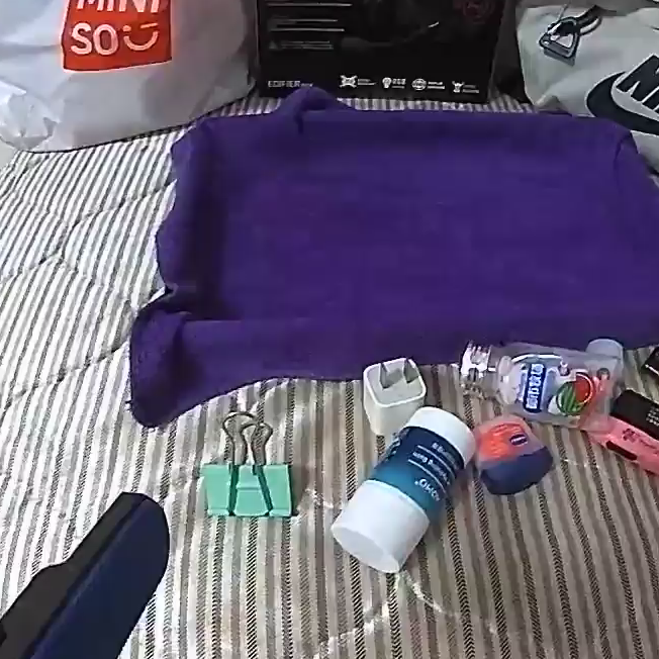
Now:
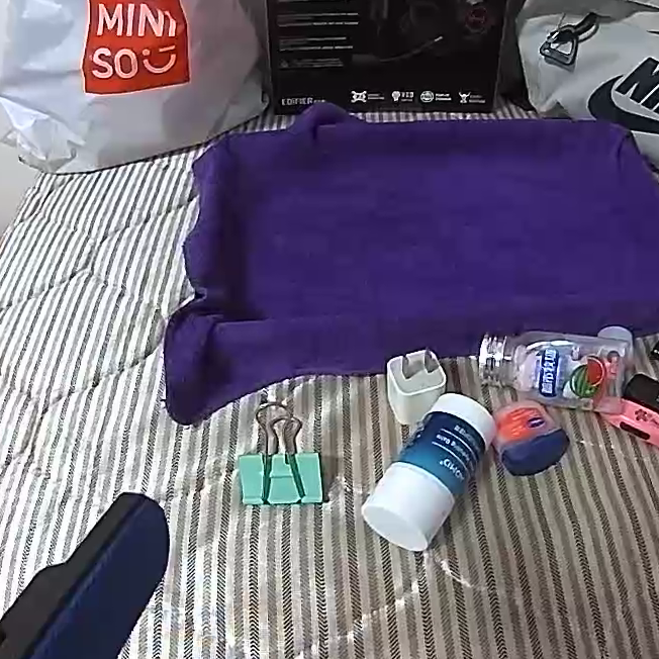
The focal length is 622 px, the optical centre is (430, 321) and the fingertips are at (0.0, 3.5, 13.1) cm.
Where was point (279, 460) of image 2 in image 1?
[246, 471]
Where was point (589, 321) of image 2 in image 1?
[579, 333]
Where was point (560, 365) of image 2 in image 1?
[546, 379]
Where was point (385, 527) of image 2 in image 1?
[355, 546]
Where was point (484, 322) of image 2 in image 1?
[469, 330]
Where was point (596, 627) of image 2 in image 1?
[573, 658]
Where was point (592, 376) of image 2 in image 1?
[580, 392]
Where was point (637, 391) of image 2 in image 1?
[625, 409]
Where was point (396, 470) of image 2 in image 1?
[369, 488]
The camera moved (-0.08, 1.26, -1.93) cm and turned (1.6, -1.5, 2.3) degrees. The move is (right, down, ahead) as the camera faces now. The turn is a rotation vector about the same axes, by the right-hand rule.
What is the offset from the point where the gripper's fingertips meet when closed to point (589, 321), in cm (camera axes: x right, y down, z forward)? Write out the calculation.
Same point in image 1: (579, 333)
Lens distortion: small
Corrected for the turn = (579, 333) rotated by (-1.6, 1.5, -2.3) degrees = (597, 344)
Disparity in y = 344 - 321 = 23 px
Pixels from centre = 344 - 321 = 23 px
Depth = (focal length * move down - pixels from centre * move ahead) / disparity = (622 * 1.26 - 23 * (-1.93)) / 23 = (783.72 - (-44.39)) / 23 = 828.11 / 23 = 36.0 cm
Right of the camera ~ 9.5 cm
Down from the camera ~ 0.0 cm
From the fingertips = (right, down, depth) - fingertips = (9.5, 0.0, 36.0) - (0.0, 3.5, 13.1) = (9.5, -3.5, 22.9) cm
Between the fingers? no
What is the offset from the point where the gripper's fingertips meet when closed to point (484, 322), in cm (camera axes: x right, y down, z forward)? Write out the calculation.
Same point in image 1: (469, 330)
Lens distortion: small
Corrected for the turn = (469, 330) rotated by (-1.6, 1.5, -2.3) degrees = (486, 346)
Disparity in y = 346 - 322 = 24 px
Pixels from centre = 346 - 321 = 25 px
Depth = (focal length * move down - pixels from centre * move ahead) / disparity = (622 * 1.26 - 25 * (-1.93)) / 24 = (783.72 - (-48.25)) / 24 = 831.97 / 24 = 34.7 cm
Right of the camera = (x - centre x) * depth / focal length = (484 - 430) * 34.7 / 622 = 3.0 cm
Down from the camera = (y - centre y) * depth / focal length = (322 - 321) * 34.7 / 622 = 0.1 cm
From the fingertips = (right, down, depth) - fingertips = (3.0, 0.1, 34.7) - (0.0, 3.5, 13.1) = (3.0, -3.4, 21.6) cm
Between the fingers? no
